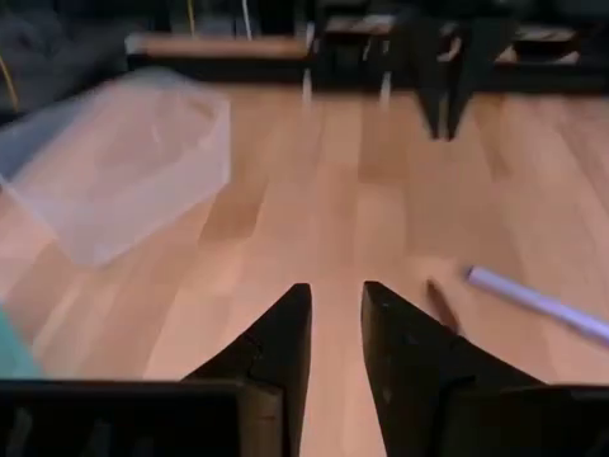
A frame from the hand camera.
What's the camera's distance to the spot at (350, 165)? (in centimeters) Its depth is about 44.9 centimeters.
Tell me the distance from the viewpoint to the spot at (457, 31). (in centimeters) I'd estimate 28.3 centimeters.
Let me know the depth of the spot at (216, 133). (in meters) Approximately 0.385 meters.
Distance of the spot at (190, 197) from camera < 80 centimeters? Yes.
